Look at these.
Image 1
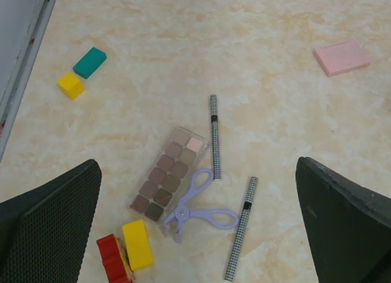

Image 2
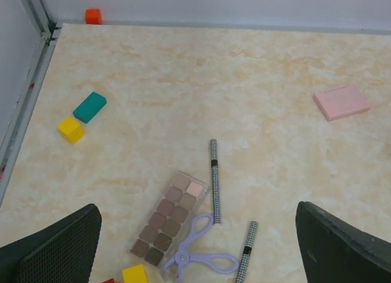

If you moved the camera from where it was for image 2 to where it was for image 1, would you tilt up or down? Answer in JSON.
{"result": "down"}
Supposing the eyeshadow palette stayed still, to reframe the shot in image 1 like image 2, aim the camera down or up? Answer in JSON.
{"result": "up"}
